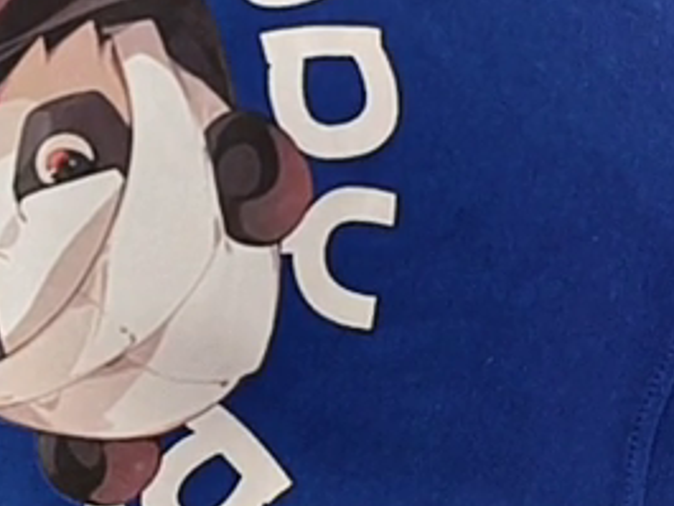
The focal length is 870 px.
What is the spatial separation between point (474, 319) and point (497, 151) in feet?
0.12

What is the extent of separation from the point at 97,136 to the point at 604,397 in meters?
0.12

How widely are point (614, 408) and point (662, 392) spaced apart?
0.01 m

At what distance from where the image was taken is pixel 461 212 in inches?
7.06

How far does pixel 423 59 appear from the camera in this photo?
0.589 feet

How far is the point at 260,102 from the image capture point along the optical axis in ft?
0.56

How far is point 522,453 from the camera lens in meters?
0.18

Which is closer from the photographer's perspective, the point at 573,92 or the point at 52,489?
the point at 52,489

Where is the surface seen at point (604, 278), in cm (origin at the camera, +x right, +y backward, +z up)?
(5.9, -18.6, -0.6)

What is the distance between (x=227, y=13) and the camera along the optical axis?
0.17 m

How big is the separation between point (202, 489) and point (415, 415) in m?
0.04

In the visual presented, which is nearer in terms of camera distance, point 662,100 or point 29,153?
point 29,153

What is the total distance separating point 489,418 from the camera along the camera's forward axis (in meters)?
0.18

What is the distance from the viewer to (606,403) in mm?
185

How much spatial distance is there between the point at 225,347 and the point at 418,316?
0.130 feet

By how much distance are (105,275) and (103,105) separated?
3.3 cm

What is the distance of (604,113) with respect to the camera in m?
0.19

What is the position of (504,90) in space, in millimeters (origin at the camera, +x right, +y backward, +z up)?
(37, -184, 35)

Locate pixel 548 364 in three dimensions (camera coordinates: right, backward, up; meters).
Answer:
(0.045, -0.182, -0.024)

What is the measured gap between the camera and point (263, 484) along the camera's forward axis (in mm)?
167
